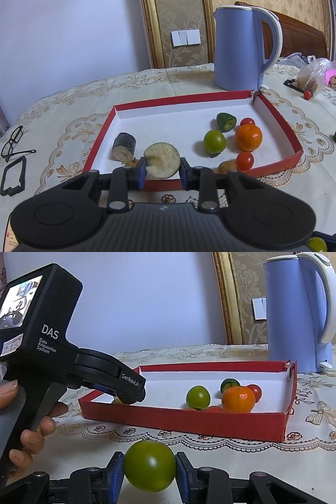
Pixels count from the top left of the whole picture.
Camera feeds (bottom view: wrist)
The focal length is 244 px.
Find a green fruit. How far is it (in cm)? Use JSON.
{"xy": [149, 466], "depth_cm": 12.4}
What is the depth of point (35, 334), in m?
0.151
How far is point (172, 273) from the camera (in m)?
1.018
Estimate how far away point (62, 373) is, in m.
0.183
